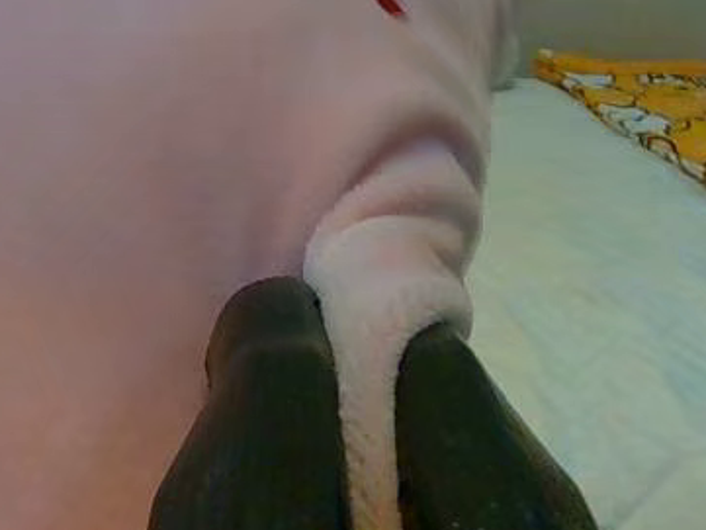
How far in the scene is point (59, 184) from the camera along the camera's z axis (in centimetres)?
9.9

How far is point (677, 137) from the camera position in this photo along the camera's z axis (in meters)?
1.099

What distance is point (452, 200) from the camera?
11.0cm

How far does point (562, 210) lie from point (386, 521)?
84.8 cm

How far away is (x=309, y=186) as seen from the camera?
105mm

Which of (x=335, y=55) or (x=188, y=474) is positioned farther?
(x=335, y=55)

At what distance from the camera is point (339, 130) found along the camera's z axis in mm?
109

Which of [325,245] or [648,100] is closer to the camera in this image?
[325,245]

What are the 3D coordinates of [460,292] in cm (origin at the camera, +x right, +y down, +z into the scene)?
(1.2, 0.3, 8.9)

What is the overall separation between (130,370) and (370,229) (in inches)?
1.31

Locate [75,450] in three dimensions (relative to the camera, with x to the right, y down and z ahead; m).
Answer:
(-0.031, 0.021, 0.087)

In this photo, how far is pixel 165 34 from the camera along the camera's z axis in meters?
0.108

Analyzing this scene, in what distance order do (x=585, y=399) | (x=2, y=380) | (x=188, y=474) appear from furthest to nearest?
1. (x=585, y=399)
2. (x=2, y=380)
3. (x=188, y=474)

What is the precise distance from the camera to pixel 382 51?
0.121 m

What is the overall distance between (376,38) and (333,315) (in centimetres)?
5.8

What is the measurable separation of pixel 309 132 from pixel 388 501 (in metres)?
0.058

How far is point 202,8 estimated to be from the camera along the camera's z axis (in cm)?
11.1

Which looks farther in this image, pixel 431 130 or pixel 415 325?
pixel 431 130

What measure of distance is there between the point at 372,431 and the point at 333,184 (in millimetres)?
45

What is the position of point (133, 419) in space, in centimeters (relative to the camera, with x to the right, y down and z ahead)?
(-2.5, 1.8, 8.9)

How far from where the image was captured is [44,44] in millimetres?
104

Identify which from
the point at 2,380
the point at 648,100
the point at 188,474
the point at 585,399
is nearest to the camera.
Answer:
the point at 188,474
